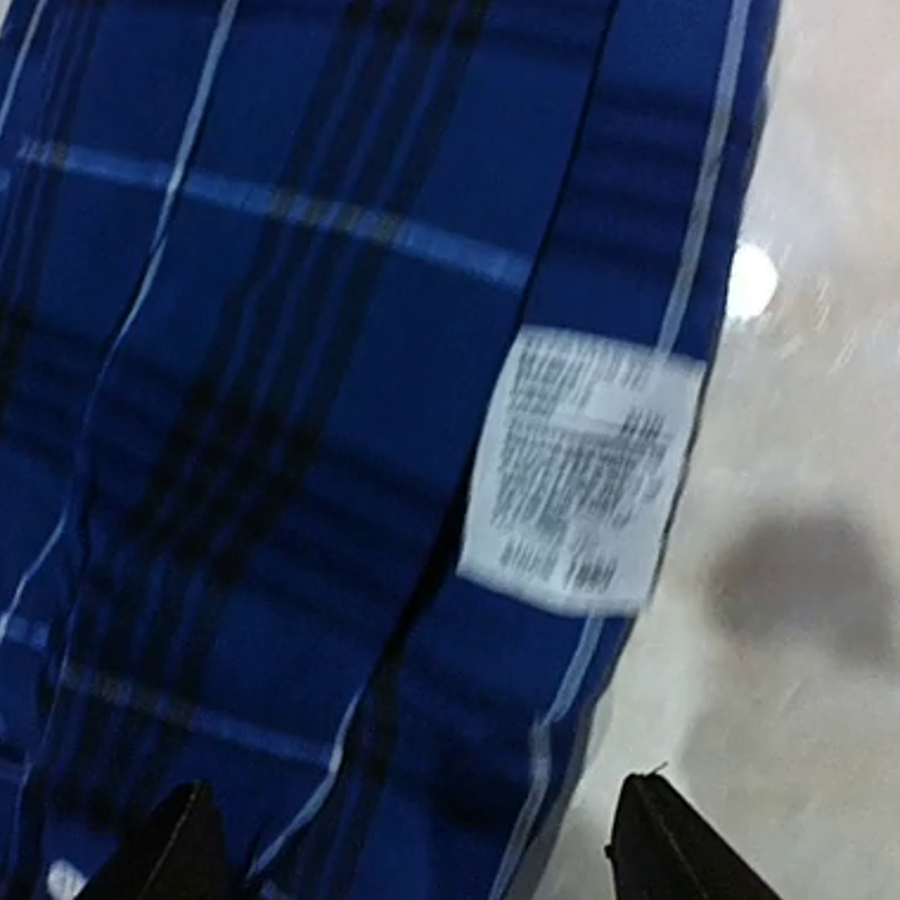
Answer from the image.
the white label @ [581, 458] grasp width	40 mm.
distance from camera to the plaid shirt	169 mm.
the white label @ [581, 458] depth estimate	150 mm.
